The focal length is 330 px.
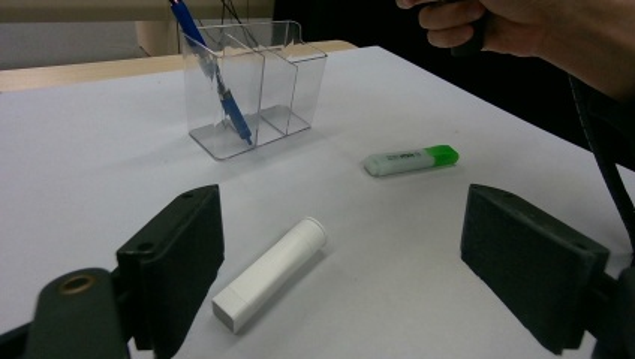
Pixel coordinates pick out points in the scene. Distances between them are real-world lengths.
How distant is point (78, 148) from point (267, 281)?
0.708 feet

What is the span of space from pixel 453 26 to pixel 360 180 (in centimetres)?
15.5

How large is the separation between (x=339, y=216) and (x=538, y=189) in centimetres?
25.6

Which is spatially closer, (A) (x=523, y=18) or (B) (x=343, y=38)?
(A) (x=523, y=18)

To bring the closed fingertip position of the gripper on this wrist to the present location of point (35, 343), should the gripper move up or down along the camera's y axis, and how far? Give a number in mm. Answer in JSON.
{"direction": "down", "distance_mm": 16}

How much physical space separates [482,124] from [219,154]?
384 mm

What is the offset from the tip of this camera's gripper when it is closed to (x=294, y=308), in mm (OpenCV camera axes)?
(-24, 76, 96)

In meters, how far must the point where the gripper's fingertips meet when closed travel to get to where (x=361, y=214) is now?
0.178

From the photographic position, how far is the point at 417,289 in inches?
9.40

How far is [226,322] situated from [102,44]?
232.0 cm

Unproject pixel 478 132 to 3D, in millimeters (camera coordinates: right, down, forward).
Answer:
(227, -67, 456)

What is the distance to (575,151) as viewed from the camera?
18.35 inches

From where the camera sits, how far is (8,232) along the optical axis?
21.1 cm

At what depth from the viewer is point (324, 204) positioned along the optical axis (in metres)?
0.288

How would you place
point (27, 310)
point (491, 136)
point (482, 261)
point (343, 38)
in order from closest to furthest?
point (482, 261), point (27, 310), point (491, 136), point (343, 38)

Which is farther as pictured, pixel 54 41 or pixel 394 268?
pixel 54 41

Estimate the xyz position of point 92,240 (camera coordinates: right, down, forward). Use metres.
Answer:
(-0.152, 0.041, 0.218)

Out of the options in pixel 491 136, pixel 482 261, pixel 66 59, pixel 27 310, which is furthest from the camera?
pixel 66 59

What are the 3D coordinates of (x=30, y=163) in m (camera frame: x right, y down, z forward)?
(-0.230, -0.013, 0.259)

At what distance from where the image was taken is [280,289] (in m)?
0.218

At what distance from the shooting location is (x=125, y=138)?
0.998 feet

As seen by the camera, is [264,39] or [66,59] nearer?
[264,39]

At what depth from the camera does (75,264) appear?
0.667 ft

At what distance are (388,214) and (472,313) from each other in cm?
10.1

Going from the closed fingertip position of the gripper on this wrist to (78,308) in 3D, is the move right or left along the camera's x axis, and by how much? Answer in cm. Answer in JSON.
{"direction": "left", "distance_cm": 4.9}

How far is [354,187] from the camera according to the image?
315 mm

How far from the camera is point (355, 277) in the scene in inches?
9.32
